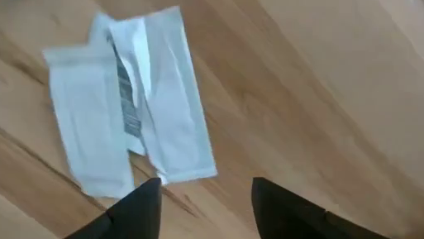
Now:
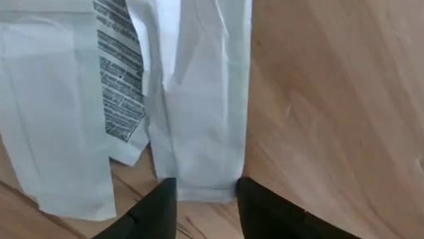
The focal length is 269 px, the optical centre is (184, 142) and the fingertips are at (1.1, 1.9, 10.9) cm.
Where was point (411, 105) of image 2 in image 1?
[333, 99]
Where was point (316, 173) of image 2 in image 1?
[275, 152]
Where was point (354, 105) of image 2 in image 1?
[291, 101]
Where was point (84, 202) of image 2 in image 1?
[113, 182]
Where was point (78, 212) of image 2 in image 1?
[108, 190]
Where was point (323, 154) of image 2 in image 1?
[277, 137]
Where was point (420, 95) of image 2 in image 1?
[337, 92]
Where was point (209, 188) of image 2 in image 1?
[192, 169]
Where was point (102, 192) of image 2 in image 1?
[124, 174]
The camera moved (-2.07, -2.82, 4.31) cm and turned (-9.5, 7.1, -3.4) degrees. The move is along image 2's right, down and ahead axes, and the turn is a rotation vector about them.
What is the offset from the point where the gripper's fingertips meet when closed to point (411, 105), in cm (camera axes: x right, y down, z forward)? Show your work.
Match in image 1: (333, 99)
Lens distortion: small
With the camera's turn undone = (333, 99) rotated by (9.5, -7.1, 3.4) degrees = (300, 64)
Parallax in x = 300 - 411 = -111 px
Pixels from centre = 300 - 184 = 116 px
Depth = (focal length × move right - pixels from centre × move ahead) / parallax = (269 × (-2.07) - 116 × 4.31) / (-111) = (-556.83 - 499.96) / (-111) = -1056.79 / (-111) = 9.5 cm
Right of the camera = (x - centre x) × depth / focal length = (411 - 184) × 9.5 / 269 = 8.0 cm
Down from the camera = (y - centre y) × depth / focal length = (105 - 142) × 9.5 / 269 = -1.3 cm
Offset = (right, down, depth) - fingertips = (8.0, -1.3, 9.5) - (1.1, 1.9, 10.9) = (6.9, -3.2, -1.4) cm
Is that point where the fingertips would close? no
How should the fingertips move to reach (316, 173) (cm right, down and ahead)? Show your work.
Match in image 1: (275, 152)
Lens distortion: small
With the camera's turn undone = (275, 152) rotated by (9.5, -7.1, 3.4) degrees = (240, 112)
Parallax in x = 240 - 316 = -76 px
Pixels from centre = 240 - 184 = 56 px
Depth = (focal length × move right - pixels from centre × move ahead) / parallax = (269 × (-2.07) - 56 × 4.31) / (-76) = (-556.83 - 241.36) / (-76) = -798.19 / (-76) = 10.5 cm
Right of the camera = (x - centre x) × depth / focal length = (316 - 184) × 10.5 / 269 = 5.2 cm
Down from the camera = (y - centre y) × depth / focal length = (173 - 142) × 10.5 / 269 = 1.2 cm
Offset = (right, down, depth) - fingertips = (5.2, 1.2, 10.5) - (1.1, 1.9, 10.9) = (4.1, -0.7, -0.4) cm
Is that point where the fingertips would close? maybe
